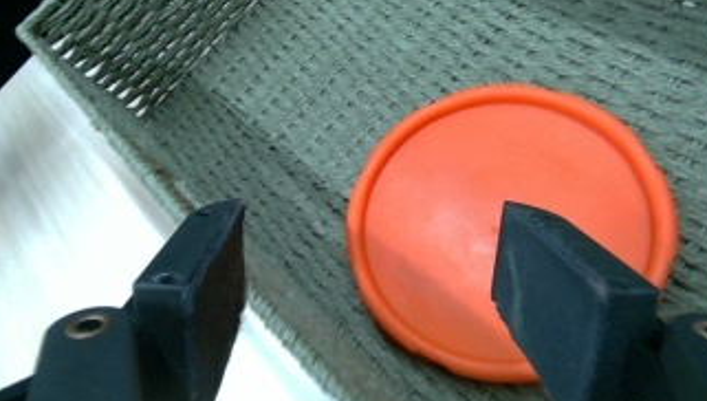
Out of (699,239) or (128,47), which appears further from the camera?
(128,47)

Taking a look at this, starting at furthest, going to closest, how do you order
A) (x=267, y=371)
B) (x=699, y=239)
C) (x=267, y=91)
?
(x=267, y=91), (x=267, y=371), (x=699, y=239)

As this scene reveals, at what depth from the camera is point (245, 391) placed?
27.0 cm

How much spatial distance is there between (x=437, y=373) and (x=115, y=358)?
7.98 inches

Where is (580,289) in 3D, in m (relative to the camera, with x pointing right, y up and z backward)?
(0.035, -0.014, -0.076)

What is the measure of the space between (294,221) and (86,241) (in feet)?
0.596

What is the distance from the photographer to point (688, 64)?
258 millimetres

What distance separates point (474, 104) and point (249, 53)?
195 mm

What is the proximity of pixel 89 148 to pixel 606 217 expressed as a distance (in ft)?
1.284

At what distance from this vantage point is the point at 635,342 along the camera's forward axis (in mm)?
72

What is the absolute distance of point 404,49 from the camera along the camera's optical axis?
1.065ft

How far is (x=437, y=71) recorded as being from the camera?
309 mm

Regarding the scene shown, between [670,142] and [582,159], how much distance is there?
4.7 centimetres

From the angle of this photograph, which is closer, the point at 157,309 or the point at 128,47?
the point at 157,309

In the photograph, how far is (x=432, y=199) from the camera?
255 mm

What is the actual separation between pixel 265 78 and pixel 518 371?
26.0 cm

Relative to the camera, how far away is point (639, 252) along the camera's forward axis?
0.719 feet

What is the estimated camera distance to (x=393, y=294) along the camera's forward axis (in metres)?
0.244

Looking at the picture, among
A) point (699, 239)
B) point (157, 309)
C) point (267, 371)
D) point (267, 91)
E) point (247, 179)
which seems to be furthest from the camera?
point (267, 91)

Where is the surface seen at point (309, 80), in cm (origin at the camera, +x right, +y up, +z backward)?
(-3.2, 8.6, -34.2)

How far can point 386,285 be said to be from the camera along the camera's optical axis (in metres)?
0.246

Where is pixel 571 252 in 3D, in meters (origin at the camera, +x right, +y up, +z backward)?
(0.036, -0.009, -0.081)

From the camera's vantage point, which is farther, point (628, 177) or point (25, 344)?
point (25, 344)
